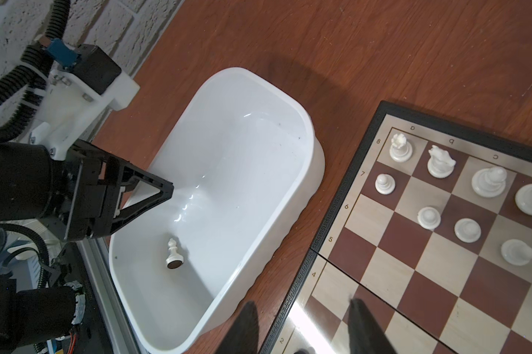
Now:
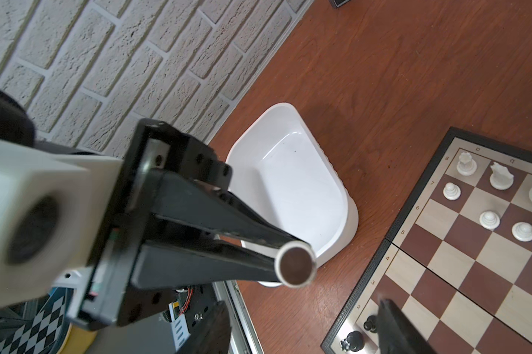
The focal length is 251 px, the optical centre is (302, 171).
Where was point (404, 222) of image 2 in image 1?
[332, 226]
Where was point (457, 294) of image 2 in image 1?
[395, 315]
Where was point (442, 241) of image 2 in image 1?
[376, 247]
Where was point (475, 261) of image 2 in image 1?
[414, 270]
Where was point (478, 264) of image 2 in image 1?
[418, 275]
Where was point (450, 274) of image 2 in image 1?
[387, 290]
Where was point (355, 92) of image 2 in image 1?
[272, 61]
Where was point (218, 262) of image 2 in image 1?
moved
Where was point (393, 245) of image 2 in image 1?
[320, 257]
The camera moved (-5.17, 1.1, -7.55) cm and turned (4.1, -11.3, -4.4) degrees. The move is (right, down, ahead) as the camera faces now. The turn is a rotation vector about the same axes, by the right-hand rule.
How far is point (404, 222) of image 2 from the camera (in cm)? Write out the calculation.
Same point in image 1: (332, 226)
Lens distortion: small
Without the rotation = (332, 226) rotated by (-4.1, 11.3, 4.4) degrees = (380, 252)
Parallax in y = 252 - 222 = 30 px
Pixels from centre = 252 - 171 = 81 px
Depth = (focal length * move down - pixels from centre * move ahead) / parallax = (251 * 1.1 - 81 * (-7.55)) / 30 = (276.1 - (-611.55)) / 30 = 887.65 / 30 = 29.6 cm
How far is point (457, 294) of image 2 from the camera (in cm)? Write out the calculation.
Same point in image 1: (395, 315)
Lens distortion: small, but non-square pixels can throw off triangulation
Depth: about 24.1 cm
